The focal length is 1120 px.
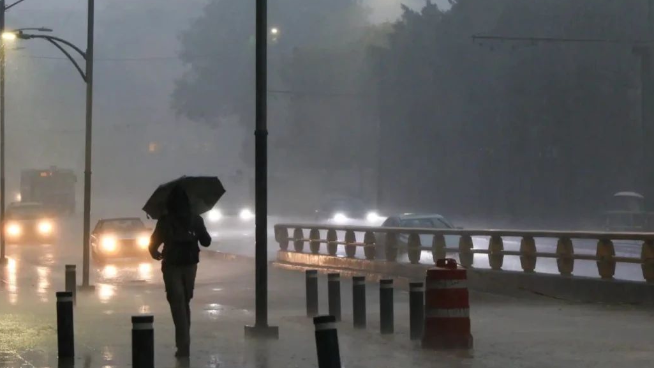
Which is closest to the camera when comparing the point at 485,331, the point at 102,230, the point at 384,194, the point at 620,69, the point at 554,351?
the point at 554,351

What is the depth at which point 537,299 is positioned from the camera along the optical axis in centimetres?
2098

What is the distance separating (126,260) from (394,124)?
119 feet

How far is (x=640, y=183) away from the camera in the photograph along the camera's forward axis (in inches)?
2149

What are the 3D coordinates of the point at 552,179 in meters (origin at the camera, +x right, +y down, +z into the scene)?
(11.99, -0.25, 59.76)

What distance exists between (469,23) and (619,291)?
4804cm

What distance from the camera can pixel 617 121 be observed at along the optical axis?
5571 cm

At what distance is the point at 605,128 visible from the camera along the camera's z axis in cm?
5608

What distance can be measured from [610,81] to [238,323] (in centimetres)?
4203

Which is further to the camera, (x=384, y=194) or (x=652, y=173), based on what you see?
(x=384, y=194)

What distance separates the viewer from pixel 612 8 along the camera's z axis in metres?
55.4

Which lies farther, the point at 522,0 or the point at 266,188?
the point at 522,0

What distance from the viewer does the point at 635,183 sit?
55.6 meters

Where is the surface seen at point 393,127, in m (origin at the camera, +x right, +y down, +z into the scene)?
(4.14, -3.52, 70.08)

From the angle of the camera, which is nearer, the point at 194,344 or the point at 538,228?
the point at 194,344

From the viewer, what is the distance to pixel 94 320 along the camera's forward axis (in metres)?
17.3

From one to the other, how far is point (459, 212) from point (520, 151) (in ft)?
22.0

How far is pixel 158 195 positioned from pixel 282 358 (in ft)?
7.56

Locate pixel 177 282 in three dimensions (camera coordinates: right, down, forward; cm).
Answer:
(-167, 110, 1247)

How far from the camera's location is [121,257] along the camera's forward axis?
3577 centimetres

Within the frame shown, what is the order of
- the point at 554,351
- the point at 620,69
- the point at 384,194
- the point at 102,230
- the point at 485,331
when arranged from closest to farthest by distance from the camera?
1. the point at 554,351
2. the point at 485,331
3. the point at 102,230
4. the point at 620,69
5. the point at 384,194

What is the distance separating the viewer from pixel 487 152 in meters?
63.7

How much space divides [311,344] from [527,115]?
157ft
